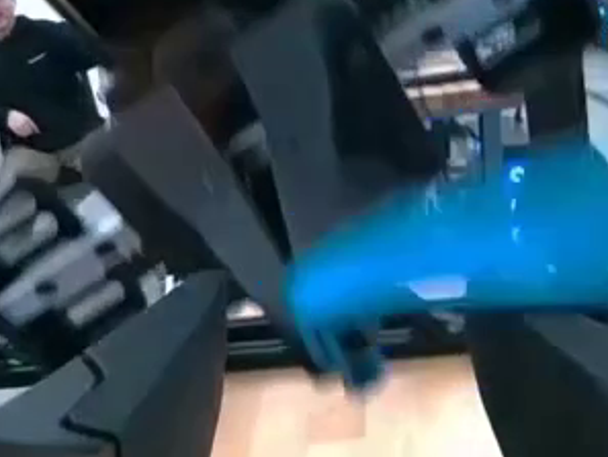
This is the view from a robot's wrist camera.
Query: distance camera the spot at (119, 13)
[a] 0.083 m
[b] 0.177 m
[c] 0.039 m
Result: b
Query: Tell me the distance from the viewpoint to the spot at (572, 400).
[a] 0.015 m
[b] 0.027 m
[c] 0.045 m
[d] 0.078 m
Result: d
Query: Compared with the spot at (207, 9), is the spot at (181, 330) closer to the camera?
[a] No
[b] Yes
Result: b
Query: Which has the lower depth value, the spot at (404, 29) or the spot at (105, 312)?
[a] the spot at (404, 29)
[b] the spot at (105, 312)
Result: a
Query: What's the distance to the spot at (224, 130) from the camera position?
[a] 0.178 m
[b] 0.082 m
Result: a
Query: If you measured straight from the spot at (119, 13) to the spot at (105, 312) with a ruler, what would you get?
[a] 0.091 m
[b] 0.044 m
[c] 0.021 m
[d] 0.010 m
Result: a
